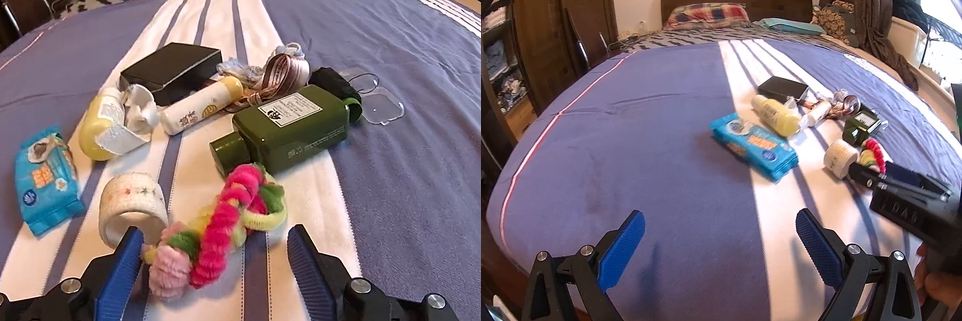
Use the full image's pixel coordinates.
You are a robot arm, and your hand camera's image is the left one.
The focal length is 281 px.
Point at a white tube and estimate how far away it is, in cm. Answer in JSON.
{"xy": [200, 105], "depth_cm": 19.7}
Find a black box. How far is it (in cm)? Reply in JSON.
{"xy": [171, 71], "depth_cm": 22.7}
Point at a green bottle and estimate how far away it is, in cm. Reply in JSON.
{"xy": [289, 130], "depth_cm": 14.4}
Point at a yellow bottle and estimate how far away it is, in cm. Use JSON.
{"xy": [105, 126], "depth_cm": 17.2}
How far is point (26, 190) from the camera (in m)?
0.16
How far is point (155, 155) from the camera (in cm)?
18.6
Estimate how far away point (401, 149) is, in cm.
14.7
